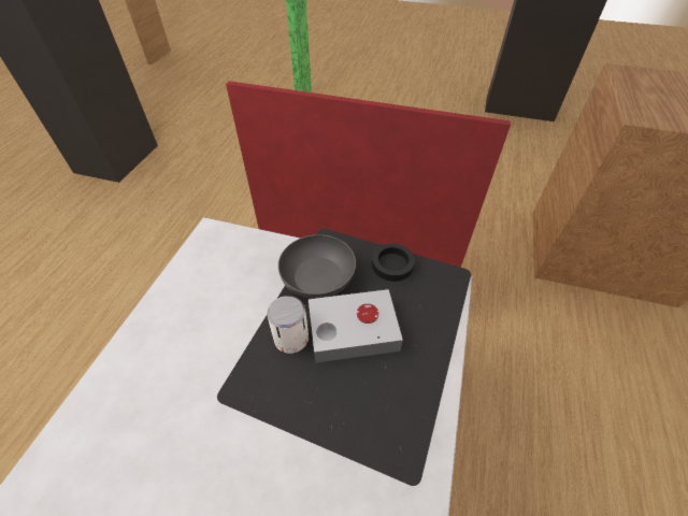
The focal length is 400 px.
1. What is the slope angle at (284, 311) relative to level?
0 deg.
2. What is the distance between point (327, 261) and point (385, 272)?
6 inches.
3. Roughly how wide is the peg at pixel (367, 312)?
2 inches.
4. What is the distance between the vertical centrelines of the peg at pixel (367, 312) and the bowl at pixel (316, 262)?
7 inches.
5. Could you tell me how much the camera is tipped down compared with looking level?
49 deg.
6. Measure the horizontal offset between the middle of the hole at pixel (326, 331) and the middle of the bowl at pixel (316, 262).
7 inches.
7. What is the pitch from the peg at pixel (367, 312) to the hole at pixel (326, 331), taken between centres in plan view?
4 inches.
